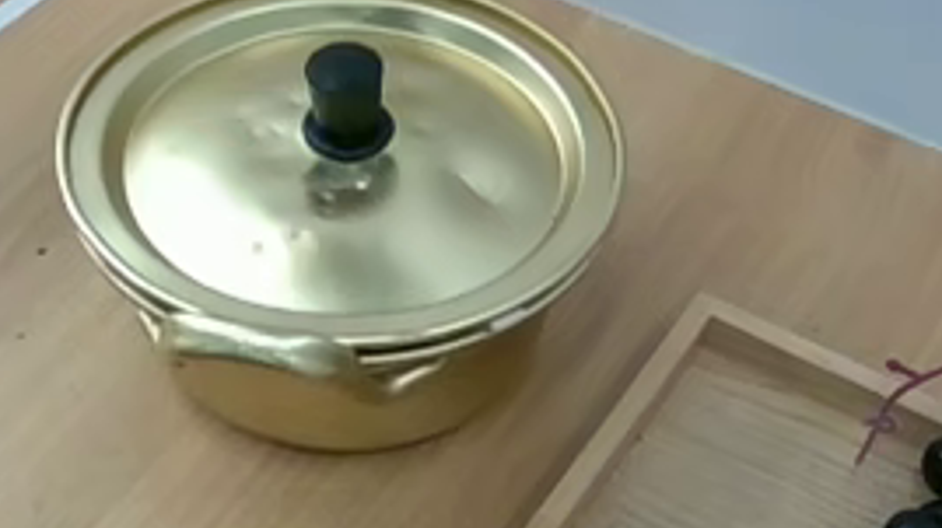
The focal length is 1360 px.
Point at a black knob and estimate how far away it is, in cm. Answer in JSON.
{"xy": [344, 124], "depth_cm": 39.4}
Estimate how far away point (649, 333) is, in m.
0.470
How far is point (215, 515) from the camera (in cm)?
41.6
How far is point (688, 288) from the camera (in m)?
0.484
